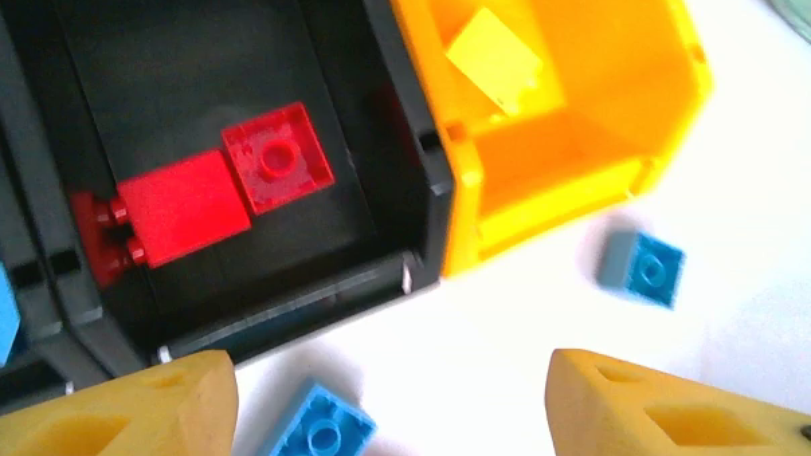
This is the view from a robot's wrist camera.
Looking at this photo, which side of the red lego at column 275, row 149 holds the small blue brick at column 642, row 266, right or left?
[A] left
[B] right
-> [B]
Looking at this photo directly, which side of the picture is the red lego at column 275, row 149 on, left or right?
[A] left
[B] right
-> [A]
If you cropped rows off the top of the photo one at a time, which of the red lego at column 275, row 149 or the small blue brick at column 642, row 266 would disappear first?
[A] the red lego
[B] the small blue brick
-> [A]
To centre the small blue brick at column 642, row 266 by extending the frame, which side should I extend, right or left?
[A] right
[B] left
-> [A]
